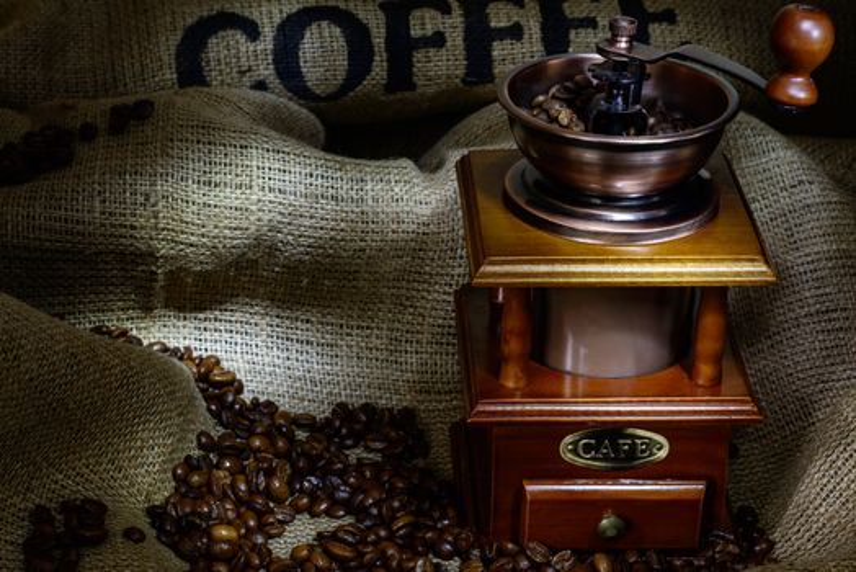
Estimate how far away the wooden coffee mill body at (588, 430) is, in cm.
79.9
